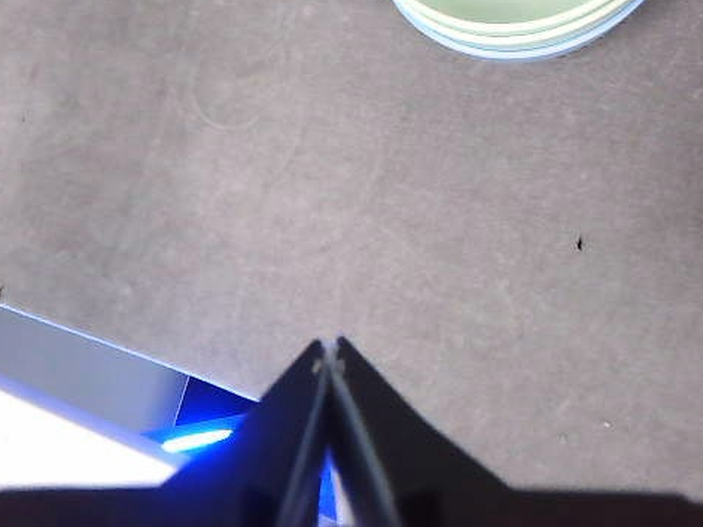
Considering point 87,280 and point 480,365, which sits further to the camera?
point 87,280

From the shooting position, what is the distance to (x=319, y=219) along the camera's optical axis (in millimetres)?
374

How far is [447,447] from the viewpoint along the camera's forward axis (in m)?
0.091

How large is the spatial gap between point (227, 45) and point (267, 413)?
333 mm

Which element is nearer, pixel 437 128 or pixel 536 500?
pixel 536 500

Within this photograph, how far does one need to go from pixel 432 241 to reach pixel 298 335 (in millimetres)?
91

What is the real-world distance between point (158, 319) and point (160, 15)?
18.5cm

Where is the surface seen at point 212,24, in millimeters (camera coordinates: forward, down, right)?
(391, -142, -83)

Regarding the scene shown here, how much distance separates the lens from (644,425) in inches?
12.92

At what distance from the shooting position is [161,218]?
0.399 meters

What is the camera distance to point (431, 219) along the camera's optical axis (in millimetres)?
357

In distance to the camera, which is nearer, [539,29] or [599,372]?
[539,29]

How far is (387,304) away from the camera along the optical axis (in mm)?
362

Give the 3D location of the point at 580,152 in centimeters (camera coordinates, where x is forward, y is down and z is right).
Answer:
(33.7, -5.6, 11.4)

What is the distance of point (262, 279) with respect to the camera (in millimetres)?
382

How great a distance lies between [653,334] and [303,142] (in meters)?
0.205

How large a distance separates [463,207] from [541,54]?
0.280 ft

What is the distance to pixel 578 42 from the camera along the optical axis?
0.304 m

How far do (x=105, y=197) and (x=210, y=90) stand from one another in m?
0.094

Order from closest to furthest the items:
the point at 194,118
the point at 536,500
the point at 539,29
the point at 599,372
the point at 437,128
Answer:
1. the point at 536,500
2. the point at 539,29
3. the point at 599,372
4. the point at 437,128
5. the point at 194,118

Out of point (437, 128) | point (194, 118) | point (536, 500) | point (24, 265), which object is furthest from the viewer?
point (24, 265)

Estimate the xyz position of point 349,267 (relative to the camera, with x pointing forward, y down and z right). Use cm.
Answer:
(36.9, 0.2, -0.1)

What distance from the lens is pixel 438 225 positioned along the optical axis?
356 millimetres
